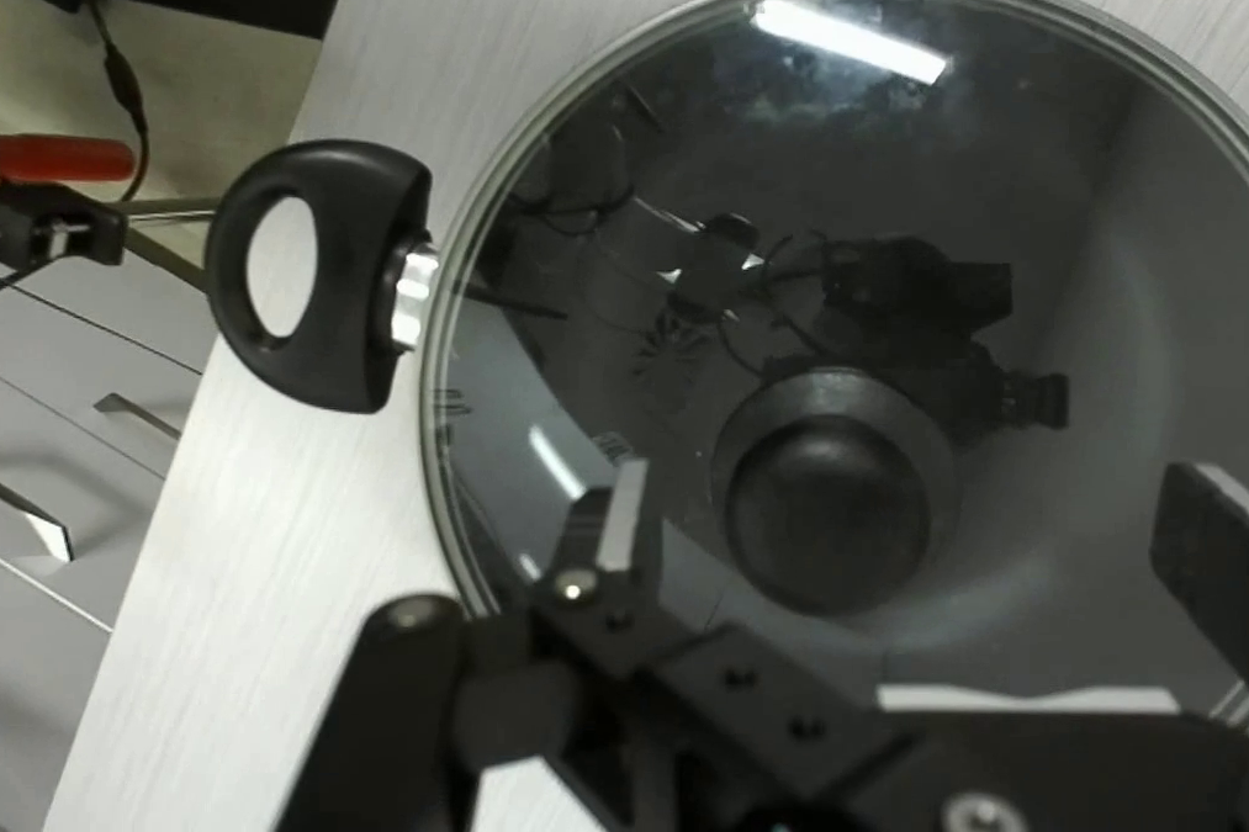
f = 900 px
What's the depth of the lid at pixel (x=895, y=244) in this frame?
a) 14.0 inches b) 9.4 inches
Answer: b
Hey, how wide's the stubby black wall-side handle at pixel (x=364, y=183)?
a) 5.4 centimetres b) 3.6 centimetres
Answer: a
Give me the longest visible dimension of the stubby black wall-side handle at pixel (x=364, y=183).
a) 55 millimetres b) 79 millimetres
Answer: b
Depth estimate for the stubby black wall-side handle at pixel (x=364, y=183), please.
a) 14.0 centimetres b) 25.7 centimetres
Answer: b
